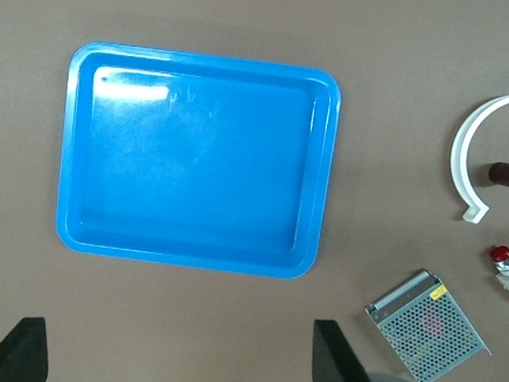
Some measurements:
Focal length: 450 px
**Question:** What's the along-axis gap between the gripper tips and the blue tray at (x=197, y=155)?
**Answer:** 0.434 m

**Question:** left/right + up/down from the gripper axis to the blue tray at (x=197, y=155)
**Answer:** left 0.004 m / up 0.047 m

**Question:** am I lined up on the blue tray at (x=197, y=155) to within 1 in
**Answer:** no

